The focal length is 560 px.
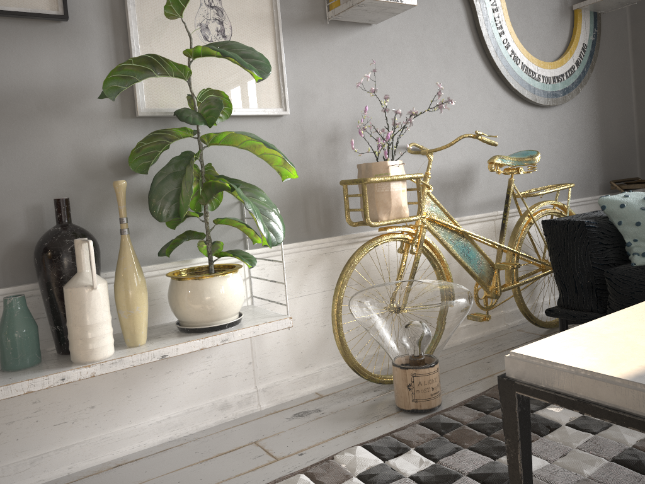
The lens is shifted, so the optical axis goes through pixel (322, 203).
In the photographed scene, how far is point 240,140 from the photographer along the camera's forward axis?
1781 millimetres

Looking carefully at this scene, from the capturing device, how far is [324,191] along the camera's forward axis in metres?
2.27

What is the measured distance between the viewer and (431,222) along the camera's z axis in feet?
7.62

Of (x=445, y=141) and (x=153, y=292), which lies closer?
(x=153, y=292)

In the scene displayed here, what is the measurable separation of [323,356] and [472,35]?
171 centimetres

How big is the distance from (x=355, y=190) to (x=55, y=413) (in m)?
1.35

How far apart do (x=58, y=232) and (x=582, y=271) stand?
1898 mm

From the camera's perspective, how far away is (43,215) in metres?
1.70

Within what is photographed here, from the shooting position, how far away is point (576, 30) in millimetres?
3197

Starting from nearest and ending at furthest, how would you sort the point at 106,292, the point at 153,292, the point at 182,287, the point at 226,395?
the point at 106,292 → the point at 182,287 → the point at 153,292 → the point at 226,395

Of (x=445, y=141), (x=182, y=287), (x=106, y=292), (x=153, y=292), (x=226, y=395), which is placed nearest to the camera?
(x=106, y=292)

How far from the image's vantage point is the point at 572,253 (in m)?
2.23

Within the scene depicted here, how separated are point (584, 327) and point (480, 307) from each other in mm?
1527

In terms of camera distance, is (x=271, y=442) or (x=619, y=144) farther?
(x=619, y=144)

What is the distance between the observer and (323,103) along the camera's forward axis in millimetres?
2275

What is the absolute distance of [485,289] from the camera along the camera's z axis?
2.49 m

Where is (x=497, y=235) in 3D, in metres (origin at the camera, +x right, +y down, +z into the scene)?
(0.89, 0.16, 2.84)

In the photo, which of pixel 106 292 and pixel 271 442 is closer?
pixel 106 292

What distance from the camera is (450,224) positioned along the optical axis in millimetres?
2359

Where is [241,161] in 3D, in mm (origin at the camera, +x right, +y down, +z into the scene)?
(-301, -157, 2070)

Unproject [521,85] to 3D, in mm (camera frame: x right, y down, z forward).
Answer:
(1039, -619, 2913)

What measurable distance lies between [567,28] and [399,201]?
183 centimetres

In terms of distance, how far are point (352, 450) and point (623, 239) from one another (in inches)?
55.4
